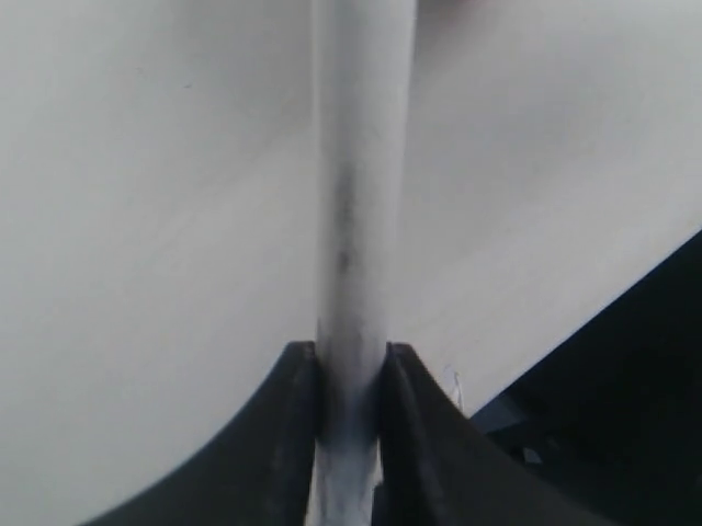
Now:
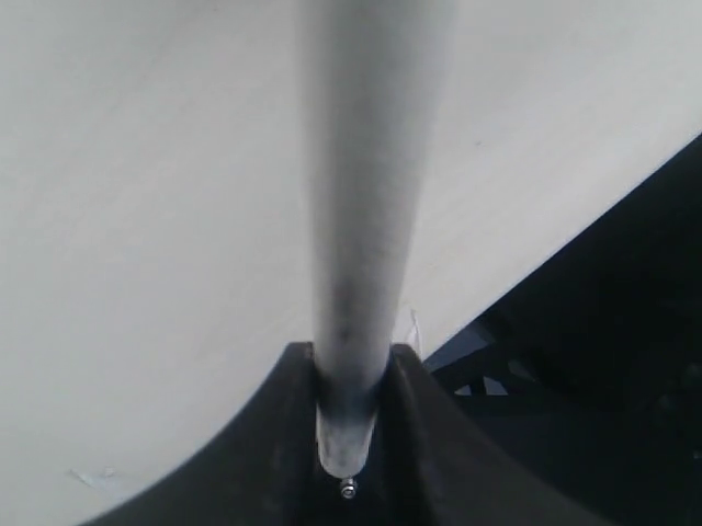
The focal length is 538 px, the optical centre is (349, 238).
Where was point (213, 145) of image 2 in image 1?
[292, 225]
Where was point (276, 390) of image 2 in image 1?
on the gripper
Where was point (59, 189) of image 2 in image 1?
[167, 258]
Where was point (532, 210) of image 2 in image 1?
[563, 286]
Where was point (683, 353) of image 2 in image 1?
out of view
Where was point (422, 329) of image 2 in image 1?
[464, 390]
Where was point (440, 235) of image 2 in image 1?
[481, 305]
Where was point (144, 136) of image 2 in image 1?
[238, 217]
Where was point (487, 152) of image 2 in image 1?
[521, 235]
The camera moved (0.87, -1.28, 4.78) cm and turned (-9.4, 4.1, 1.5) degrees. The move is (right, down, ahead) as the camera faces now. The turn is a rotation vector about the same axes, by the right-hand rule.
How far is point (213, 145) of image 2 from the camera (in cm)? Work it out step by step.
Same point in image 1: (292, 225)
Lens distortion: small
With the camera's turn undone = (292, 225) rotated by (9.4, -4.1, -1.5) degrees = (250, 137)
Shift in x = 250 - 213 = 37 px
Pixels from centre = 250 - 349 = -99 px
Depth = (focal length · move right - pixels from centre · move ahead) / shift = (538 · 0.87 - (-99) · 4.78) / 37 = (468.06 - (-473.22)) / 37 = 941.28 / 37 = 25.4 cm
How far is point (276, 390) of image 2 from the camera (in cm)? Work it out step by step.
Same point in image 1: it moves with the camera, so can't triangulate
Depth ≈ 9.3 cm
